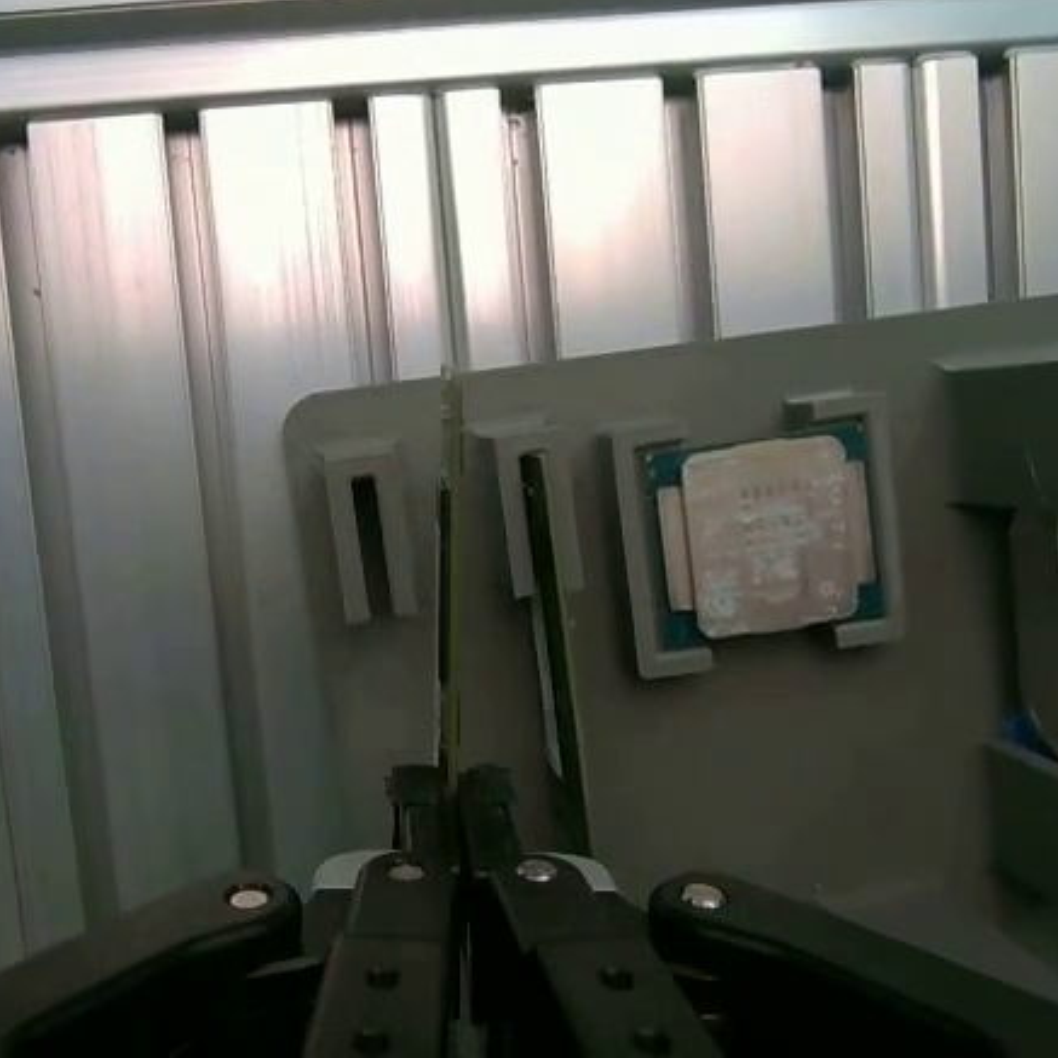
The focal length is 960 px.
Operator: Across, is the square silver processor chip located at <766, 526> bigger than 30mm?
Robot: yes
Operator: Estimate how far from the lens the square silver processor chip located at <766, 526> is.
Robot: 21.4cm
